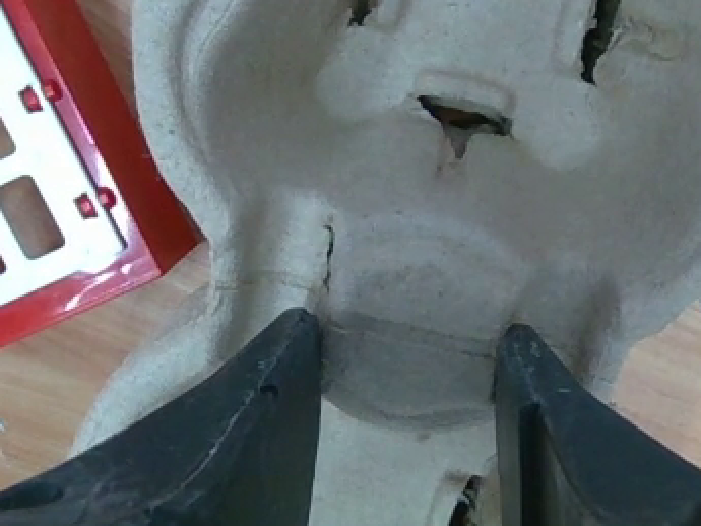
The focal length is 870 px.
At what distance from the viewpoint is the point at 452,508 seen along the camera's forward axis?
0.629ft

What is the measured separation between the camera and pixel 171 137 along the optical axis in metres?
0.140

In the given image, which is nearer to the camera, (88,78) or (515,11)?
(515,11)

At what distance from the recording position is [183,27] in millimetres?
134

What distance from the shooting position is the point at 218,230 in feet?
0.474

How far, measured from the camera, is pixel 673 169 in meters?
0.140

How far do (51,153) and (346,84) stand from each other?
0.065 meters

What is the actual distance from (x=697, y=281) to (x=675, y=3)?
0.049 m

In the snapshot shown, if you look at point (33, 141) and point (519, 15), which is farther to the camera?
point (33, 141)

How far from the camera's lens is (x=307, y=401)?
138 millimetres

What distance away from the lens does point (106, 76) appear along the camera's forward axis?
207 mm

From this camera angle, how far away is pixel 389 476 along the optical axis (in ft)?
0.621

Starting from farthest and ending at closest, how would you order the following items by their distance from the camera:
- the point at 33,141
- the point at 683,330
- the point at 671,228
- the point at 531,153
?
the point at 683,330 > the point at 33,141 > the point at 531,153 > the point at 671,228

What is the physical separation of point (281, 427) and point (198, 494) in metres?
0.036

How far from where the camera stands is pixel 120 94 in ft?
0.690

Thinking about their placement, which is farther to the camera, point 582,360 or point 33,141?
point 33,141

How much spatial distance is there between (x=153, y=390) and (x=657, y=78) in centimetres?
10.1

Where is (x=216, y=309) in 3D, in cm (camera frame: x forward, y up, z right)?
(14.7, -0.8, -2.2)

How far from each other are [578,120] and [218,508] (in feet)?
0.344

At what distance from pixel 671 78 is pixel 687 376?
0.110 m

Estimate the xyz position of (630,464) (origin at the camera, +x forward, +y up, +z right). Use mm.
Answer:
(82, -19, 27)

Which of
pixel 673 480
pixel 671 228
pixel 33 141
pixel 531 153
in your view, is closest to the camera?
pixel 673 480

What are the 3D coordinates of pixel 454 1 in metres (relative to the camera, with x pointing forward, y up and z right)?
(0.164, 0.050, 0.020)
